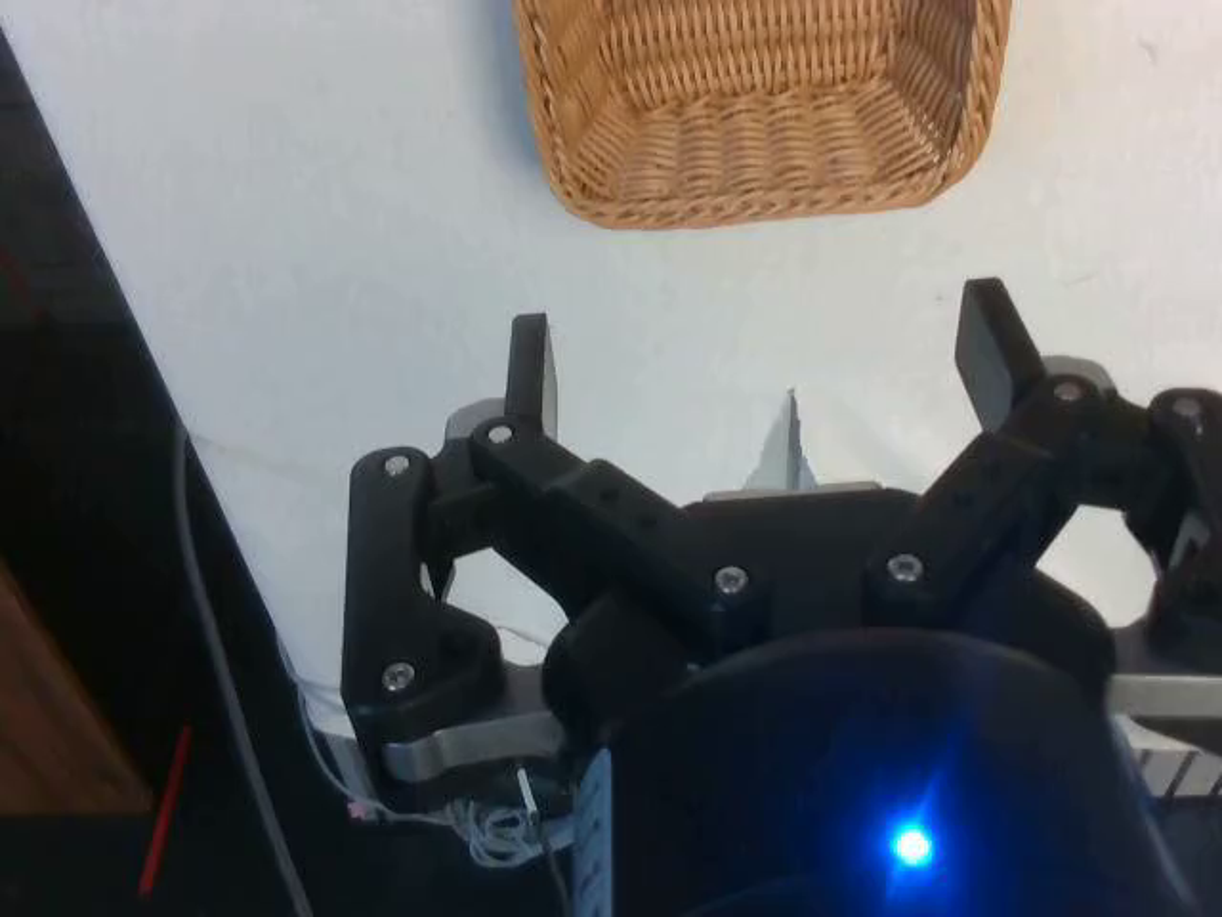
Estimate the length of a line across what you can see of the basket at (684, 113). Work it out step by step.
Physical size ≈ 20.0 cm
Edges: (531, 114), (991, 114)
Apparent size = 991 − 531 = 460 px
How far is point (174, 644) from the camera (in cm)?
129.3
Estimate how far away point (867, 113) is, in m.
0.550
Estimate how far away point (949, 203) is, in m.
0.612
